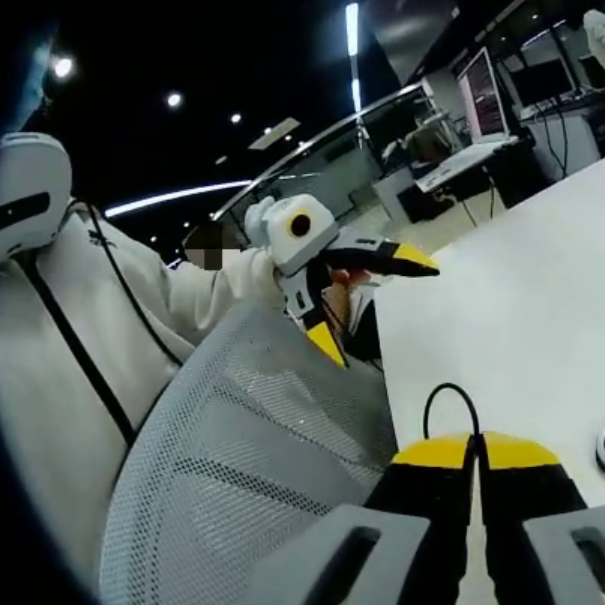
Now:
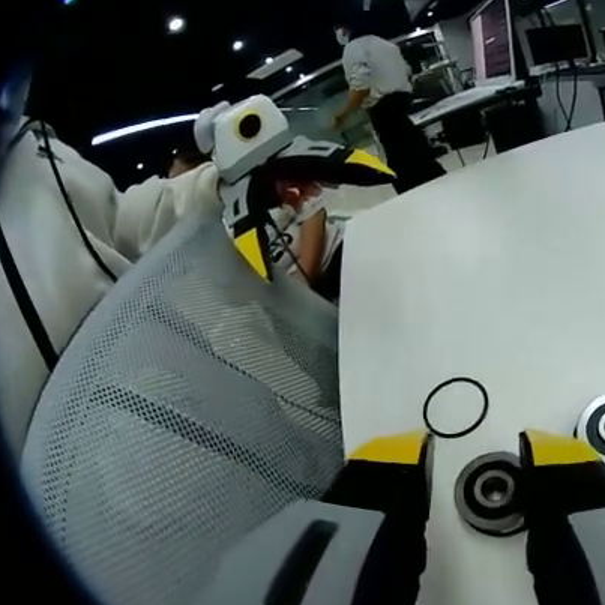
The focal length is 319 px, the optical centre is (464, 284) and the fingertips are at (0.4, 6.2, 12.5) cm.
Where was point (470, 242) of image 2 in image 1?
[495, 301]
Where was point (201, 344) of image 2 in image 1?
[271, 416]
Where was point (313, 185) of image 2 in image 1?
[362, 272]
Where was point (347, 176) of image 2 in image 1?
[396, 268]
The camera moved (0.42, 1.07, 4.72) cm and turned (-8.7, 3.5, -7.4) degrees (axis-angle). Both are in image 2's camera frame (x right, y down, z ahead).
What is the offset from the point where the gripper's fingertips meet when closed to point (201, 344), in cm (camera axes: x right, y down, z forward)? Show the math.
In image 1: (271, 416)
Lens distortion: too large to triangulate
Depth by eye ~ 17.2 cm
Right of the camera ~ -19.3 cm
Down from the camera ~ 4.4 cm
Offset = (right, down, depth) - fingertips = (-19.3, 4.4, 17.2) - (0.4, 6.2, 12.5) = (-19.7, -1.8, 4.7) cm
Would closing now pinch that exact spot? no
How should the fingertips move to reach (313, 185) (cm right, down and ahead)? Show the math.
In image 1: (362, 272)
Lens distortion: too large to triangulate
Depth by eye ~ 27.7 cm
Right of the camera ~ -14.9 cm
Down from the camera ~ -9.7 cm
Offset = (right, down, depth) - fingertips = (-14.9, -9.7, 27.7) - (0.4, 6.2, 12.5) = (-15.3, -15.9, 15.2) cm
Would closing now pinch that exact spot? no
